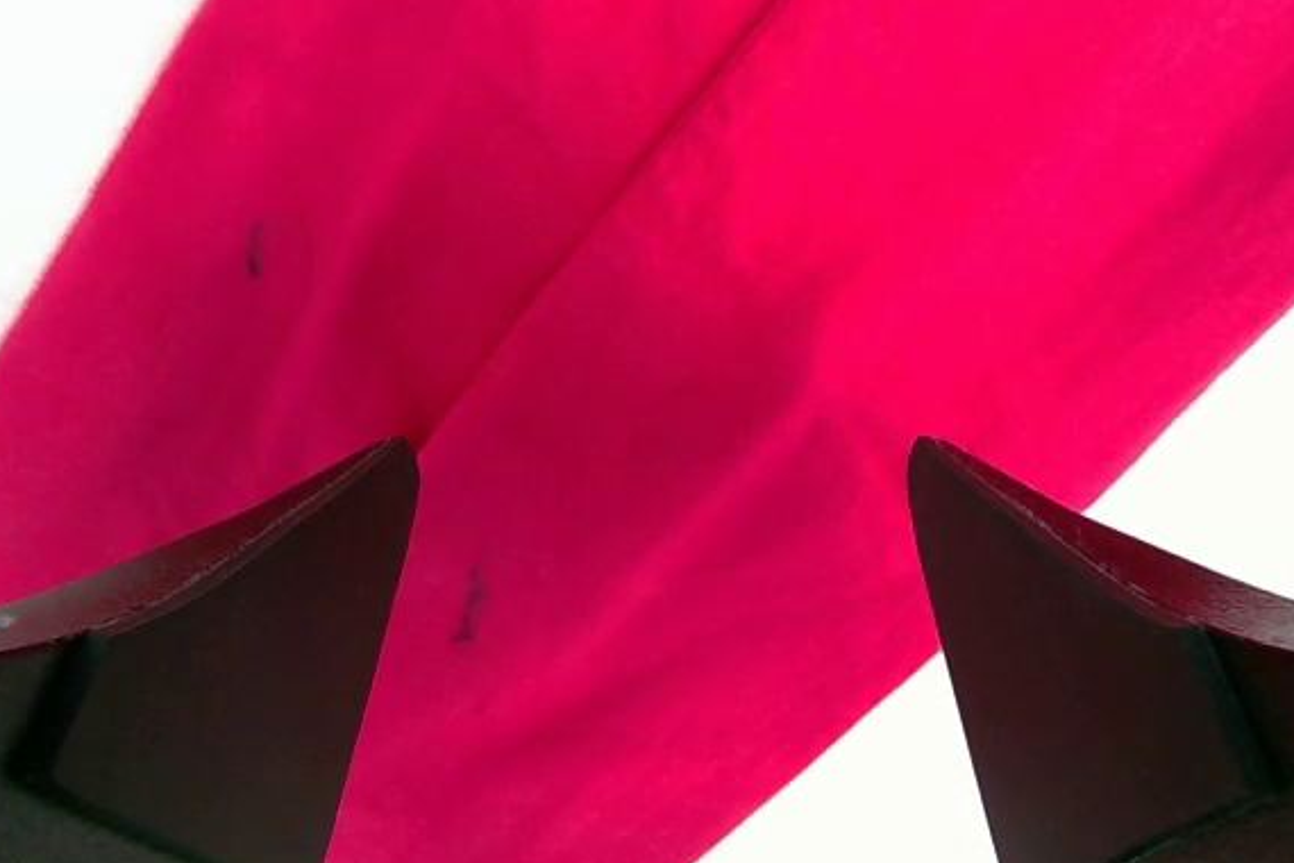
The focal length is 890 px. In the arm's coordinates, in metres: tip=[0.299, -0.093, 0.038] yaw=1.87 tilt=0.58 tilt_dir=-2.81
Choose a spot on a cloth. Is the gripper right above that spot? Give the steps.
Cloth: pixel (686, 323)
Going straight down, the gripper lands at: (644, 409)
Offset right in the image ≈ 0.008 m
Offset up in the image ≈ 0.016 m
Image right, in the arm's axes = (cos(yaw), sin(yaw)) = (cos(1.87), sin(1.87)) = (-0.295, 0.956)
Image up, in the arm's axes = (-sin(yaw), cos(yaw)) = (-0.956, -0.295)
Move = offset right · image right + offset up · image up = 0.008 · (-0.295, 0.956) + 0.016 · (-0.956, -0.295) = (-0.018, 0.003) m
Target = tip + move = (0.299, -0.093) + (-0.018, 0.003) = (0.281, -0.090) m
Length of the move = √((-0.018)² + 0.003²) = 0.018 m
Lined up (within 0.02 m)? 0.018 < 0.02, so yes
